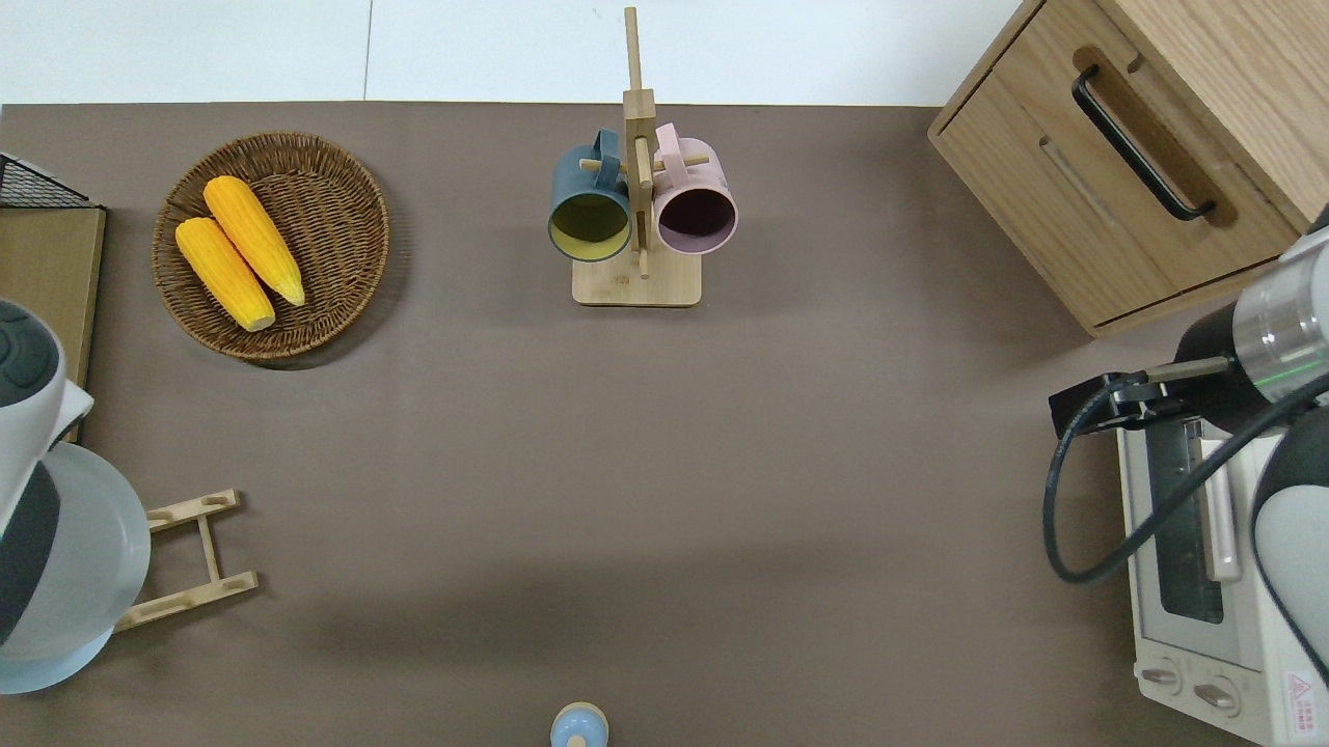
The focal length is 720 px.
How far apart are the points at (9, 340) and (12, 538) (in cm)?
9.0
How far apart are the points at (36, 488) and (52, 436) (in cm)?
12.5
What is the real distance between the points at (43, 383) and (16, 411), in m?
0.016
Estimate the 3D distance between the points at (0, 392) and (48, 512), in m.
0.068
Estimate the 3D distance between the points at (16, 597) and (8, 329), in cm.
12.2
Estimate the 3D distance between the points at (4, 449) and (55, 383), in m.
0.037
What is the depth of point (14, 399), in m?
0.319
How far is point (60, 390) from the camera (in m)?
0.351
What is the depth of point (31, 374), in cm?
32.8
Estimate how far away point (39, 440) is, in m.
0.351
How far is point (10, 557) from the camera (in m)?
0.325
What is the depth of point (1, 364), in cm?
32.0
